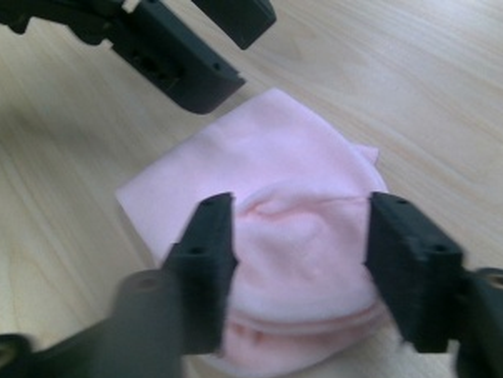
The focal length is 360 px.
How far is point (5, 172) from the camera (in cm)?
17.0
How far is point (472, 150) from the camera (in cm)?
15.6
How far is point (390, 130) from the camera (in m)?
0.167
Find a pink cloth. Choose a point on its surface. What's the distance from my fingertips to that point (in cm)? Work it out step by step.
Where the fingertips would meet: pixel (297, 220), depth ≈ 11.2 cm
Pink cloth: pixel (270, 155), depth ≈ 12.7 cm
Ahead = object depth - fingertip depth = 12.7 - 11.2 = 1.5 cm
Right of the fingertips ≈ -0.8 cm
Down from the fingertips ≈ -2.2 cm
Straight-line distance = sqrt(ahead^2 + right^2 + down^2) = sqrt(1.5^2 + (-0.8)^2 + (-2.2)^2) = 2.8 cm
